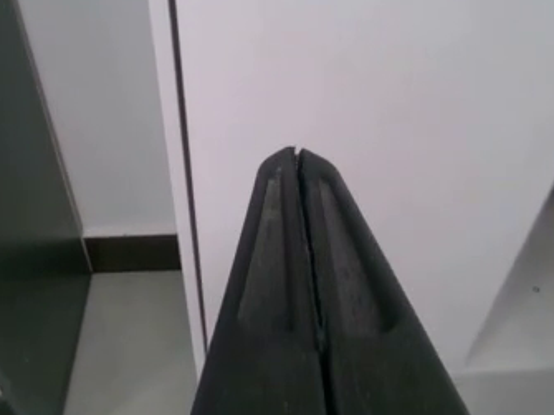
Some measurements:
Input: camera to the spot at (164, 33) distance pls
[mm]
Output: 266 mm
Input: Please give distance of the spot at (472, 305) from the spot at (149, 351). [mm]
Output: 416 mm
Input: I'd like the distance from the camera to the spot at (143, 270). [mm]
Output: 777 mm
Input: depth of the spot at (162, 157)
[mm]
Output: 654 mm
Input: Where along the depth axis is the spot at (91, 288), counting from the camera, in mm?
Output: 755 mm
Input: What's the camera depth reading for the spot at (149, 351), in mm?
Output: 688 mm
